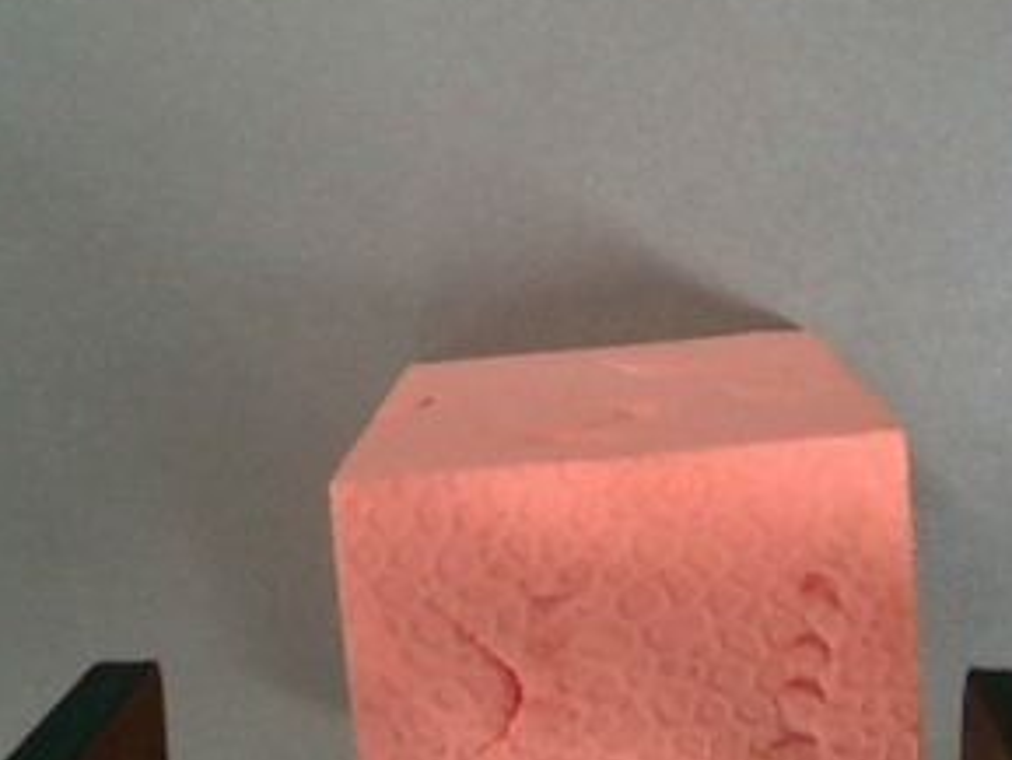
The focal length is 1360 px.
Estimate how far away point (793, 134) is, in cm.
19.5
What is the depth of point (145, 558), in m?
0.197
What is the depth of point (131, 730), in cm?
14.2
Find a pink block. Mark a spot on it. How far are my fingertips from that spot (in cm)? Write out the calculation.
Where the fingertips would meet: at (563, 755), depth ≈ 16.4 cm
Pink block: at (625, 562), depth ≈ 13.8 cm
Forward = object depth - fingertip depth = 13.8 - 16.4 = -2.6 cm
Right of the fingertips ≈ 0.8 cm
Down from the fingertips ≈ -3.0 cm
Total distance = √(forward² + right² + down²) = √((-2.6)² + 0.8² + (-3.0)²) = 4.0 cm
